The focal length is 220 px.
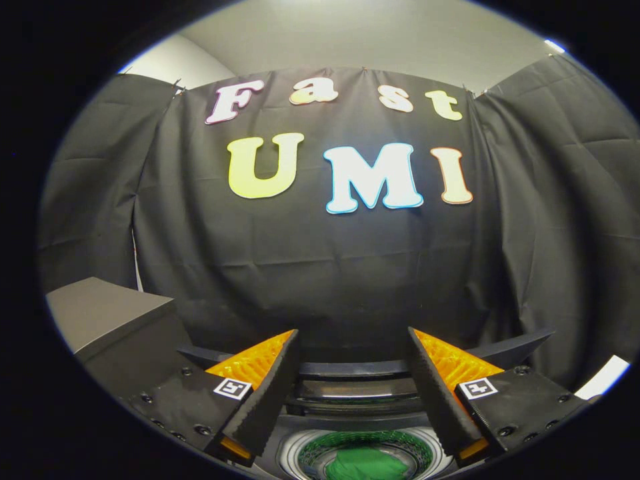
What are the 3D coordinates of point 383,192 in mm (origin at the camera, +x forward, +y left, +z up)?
(780, -234, 209)

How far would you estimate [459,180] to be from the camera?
77.0 centimetres

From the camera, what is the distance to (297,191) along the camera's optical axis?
81.6cm

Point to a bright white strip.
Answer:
(602, 377)

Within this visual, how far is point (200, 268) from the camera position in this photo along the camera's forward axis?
0.797m

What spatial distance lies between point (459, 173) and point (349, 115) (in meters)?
0.572

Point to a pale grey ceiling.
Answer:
[359, 34]

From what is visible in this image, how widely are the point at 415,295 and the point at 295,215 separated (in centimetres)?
57.8

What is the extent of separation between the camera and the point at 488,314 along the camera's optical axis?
0.733 meters

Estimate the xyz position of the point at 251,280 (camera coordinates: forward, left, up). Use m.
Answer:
(0.795, 0.268, -0.171)

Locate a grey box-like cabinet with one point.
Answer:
(106, 313)

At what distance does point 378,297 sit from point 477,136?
1052mm

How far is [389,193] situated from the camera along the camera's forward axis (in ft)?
2.529

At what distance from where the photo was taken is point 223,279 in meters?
0.799

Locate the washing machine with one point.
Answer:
[355, 407]

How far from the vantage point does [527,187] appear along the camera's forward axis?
57.8 centimetres

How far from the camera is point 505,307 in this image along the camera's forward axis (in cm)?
60.3

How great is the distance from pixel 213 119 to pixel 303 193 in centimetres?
67.4
